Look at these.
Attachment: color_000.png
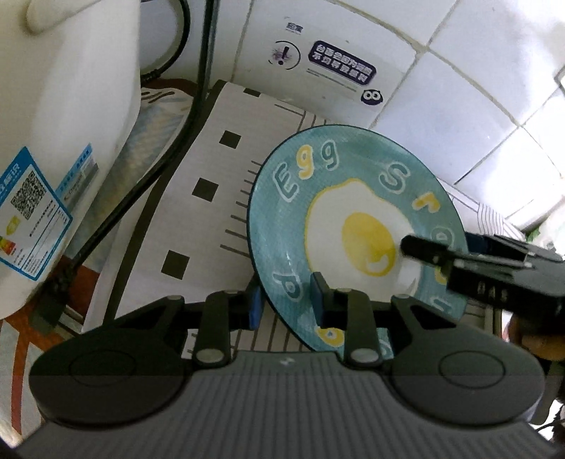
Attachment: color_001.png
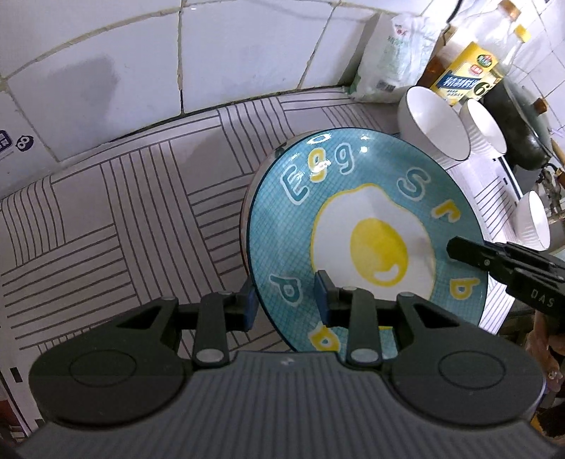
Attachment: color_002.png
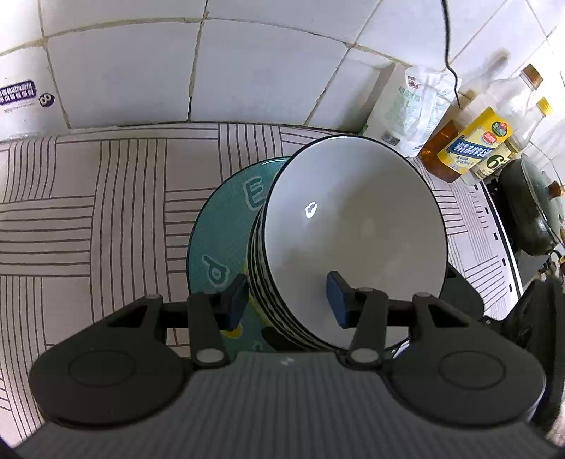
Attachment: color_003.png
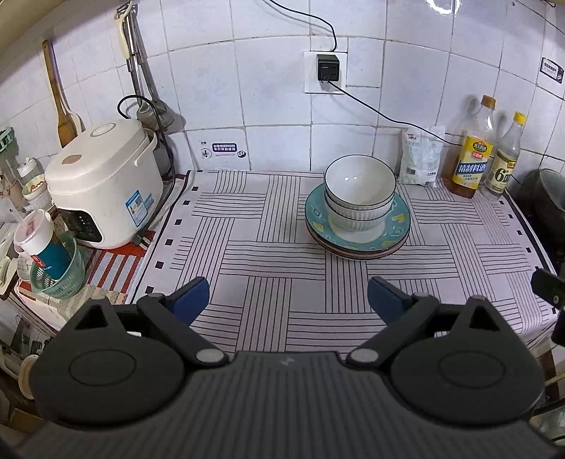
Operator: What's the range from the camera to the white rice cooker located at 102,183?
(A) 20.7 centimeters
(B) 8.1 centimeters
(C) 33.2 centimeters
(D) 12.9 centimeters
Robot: (C) 33.2 centimeters
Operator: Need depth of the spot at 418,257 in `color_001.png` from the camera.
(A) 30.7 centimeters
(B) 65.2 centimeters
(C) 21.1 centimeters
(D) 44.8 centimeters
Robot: (C) 21.1 centimeters
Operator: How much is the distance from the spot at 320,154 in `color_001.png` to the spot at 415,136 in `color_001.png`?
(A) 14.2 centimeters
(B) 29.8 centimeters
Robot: (A) 14.2 centimeters
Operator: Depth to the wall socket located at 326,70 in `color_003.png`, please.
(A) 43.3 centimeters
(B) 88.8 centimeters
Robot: (A) 43.3 centimeters
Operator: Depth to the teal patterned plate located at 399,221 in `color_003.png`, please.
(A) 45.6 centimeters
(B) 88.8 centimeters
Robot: (A) 45.6 centimeters
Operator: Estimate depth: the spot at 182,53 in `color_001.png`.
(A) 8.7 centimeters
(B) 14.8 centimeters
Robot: (B) 14.8 centimeters
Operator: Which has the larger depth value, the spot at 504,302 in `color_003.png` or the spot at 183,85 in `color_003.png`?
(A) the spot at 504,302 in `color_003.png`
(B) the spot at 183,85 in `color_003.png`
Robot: (B) the spot at 183,85 in `color_003.png`
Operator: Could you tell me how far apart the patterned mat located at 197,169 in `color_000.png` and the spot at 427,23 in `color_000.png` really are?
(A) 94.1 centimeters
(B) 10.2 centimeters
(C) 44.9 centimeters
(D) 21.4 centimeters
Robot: (D) 21.4 centimeters
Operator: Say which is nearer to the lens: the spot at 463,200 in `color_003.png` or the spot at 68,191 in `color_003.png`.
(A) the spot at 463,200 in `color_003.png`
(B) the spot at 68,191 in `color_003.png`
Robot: (B) the spot at 68,191 in `color_003.png`
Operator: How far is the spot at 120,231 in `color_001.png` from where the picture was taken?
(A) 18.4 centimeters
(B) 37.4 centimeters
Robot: (A) 18.4 centimeters
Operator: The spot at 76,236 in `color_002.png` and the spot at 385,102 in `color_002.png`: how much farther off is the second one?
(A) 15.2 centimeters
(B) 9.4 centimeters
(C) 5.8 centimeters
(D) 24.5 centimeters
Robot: (B) 9.4 centimeters
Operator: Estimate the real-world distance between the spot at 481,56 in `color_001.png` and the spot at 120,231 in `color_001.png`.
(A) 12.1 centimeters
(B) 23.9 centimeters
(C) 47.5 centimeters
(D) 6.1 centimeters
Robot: (C) 47.5 centimeters
